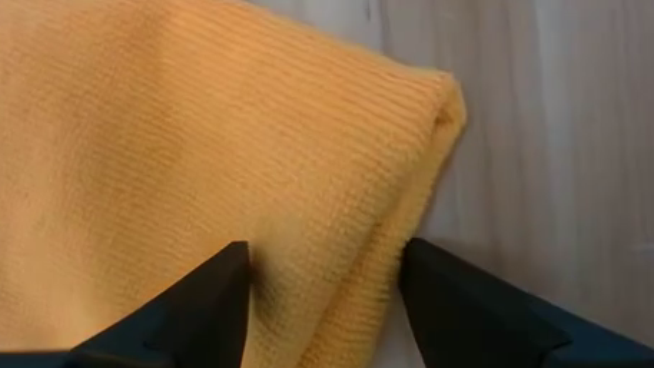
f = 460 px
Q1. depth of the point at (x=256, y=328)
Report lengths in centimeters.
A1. 10.4

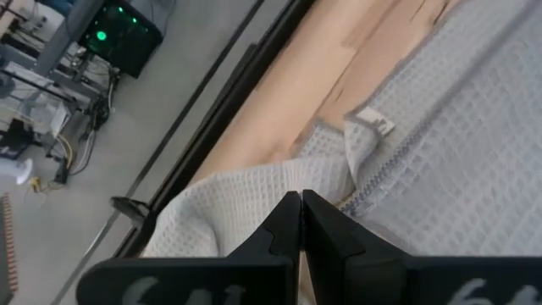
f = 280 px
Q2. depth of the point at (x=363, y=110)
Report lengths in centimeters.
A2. 24.9

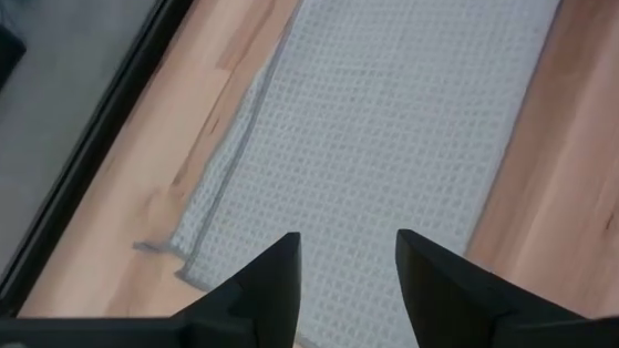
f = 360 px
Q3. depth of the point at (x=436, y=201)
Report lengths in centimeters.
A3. 22.8

